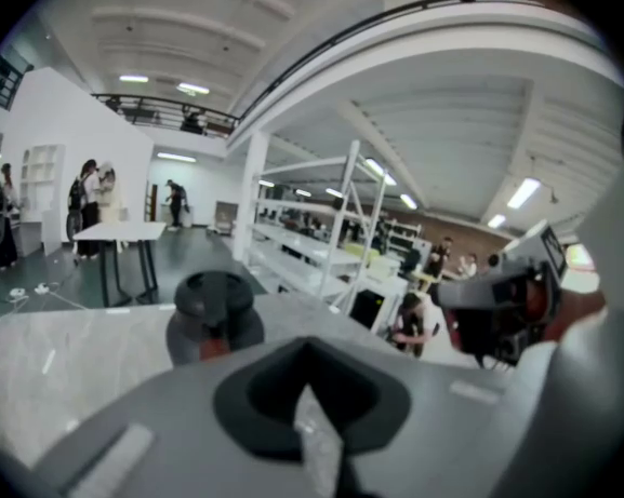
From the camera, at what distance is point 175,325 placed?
0.14 meters

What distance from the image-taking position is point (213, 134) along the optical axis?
3.98 meters

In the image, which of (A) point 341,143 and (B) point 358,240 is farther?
(B) point 358,240

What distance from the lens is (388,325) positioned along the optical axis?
2211 millimetres

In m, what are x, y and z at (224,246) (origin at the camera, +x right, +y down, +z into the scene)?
(-1.989, -0.063, 3.418)

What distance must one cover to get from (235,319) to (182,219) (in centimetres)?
576.1

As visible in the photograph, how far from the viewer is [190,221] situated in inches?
175.17

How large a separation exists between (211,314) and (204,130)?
5.85 metres

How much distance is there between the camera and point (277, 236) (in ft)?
6.47

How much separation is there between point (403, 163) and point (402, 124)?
4.119 ft

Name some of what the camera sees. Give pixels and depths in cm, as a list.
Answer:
- teapot [214, 315]: 12.3 cm

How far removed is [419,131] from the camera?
1774 millimetres

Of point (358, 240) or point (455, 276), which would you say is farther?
point (358, 240)

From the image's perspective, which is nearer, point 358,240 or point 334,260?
point 334,260

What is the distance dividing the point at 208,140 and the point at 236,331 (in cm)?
535.1

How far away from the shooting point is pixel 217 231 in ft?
14.21

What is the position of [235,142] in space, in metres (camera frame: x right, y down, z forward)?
(-1.836, -2.641, 3.358)

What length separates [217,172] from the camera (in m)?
4.79
